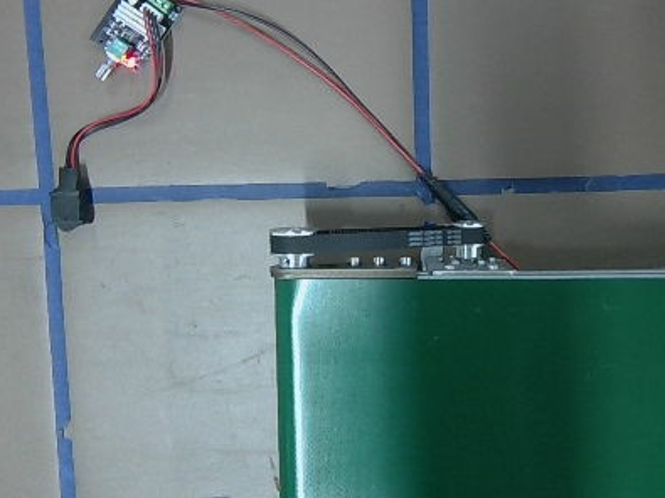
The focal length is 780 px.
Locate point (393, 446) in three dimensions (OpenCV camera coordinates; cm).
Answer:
(3.4, 11.2, 44.2)

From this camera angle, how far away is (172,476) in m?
0.536

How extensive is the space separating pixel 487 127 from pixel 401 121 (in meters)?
0.055

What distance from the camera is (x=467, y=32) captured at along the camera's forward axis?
0.480m

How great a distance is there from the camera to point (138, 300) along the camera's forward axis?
1.710 ft

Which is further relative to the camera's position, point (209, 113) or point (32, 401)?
point (32, 401)

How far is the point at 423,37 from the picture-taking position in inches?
19.02

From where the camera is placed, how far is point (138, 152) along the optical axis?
50.8 centimetres

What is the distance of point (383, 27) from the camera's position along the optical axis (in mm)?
484

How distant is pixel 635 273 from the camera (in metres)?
0.421

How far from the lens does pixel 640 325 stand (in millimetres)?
422

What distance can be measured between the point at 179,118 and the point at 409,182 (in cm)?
15.1

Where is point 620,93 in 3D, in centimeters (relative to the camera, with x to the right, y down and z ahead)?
(18.1, -9.8, 47.8)

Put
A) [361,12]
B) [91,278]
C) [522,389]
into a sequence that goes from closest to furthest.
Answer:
[522,389], [361,12], [91,278]

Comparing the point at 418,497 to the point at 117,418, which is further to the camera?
the point at 117,418

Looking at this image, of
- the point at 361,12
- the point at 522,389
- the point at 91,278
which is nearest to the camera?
the point at 522,389

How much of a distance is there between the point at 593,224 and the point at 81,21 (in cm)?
34.7

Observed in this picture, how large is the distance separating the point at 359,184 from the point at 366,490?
7.32 inches

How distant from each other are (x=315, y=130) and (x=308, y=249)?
96 mm

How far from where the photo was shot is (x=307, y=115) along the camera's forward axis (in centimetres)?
49.5

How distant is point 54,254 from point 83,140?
3.01 inches

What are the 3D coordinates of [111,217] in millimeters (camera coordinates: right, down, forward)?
(-140, -20, 515)
